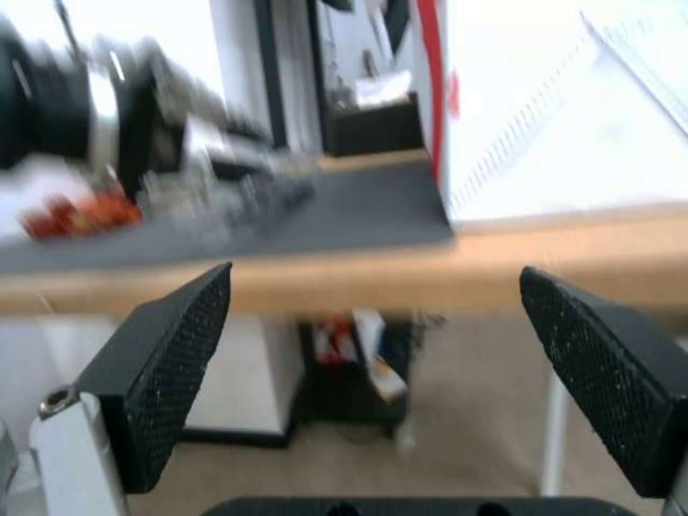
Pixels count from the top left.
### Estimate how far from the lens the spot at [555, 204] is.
0.264 metres

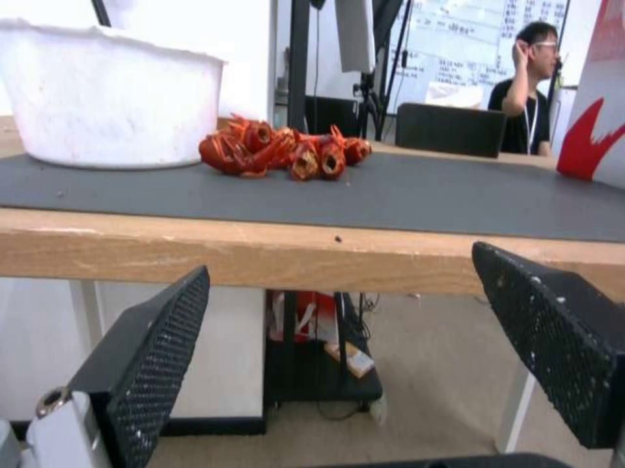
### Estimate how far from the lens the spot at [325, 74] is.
2.694 metres

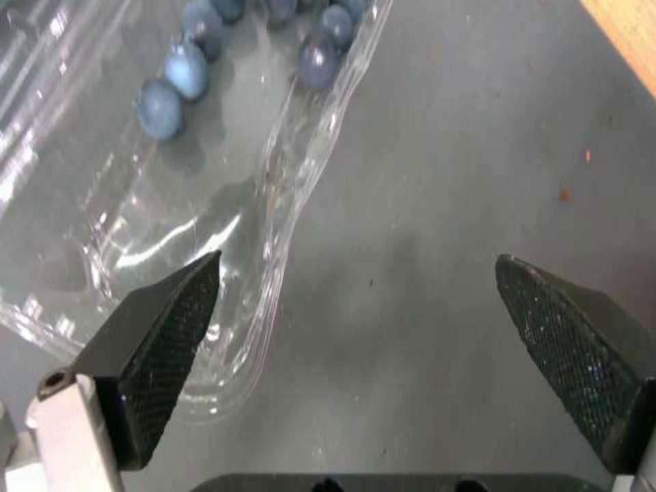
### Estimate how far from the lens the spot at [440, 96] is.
0.201 metres

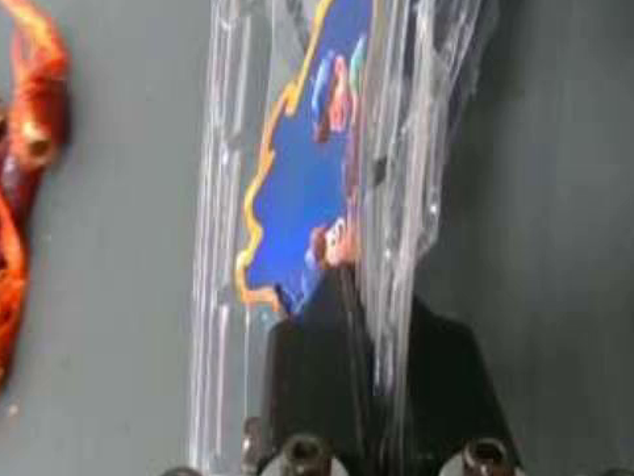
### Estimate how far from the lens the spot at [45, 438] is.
0.307 metres

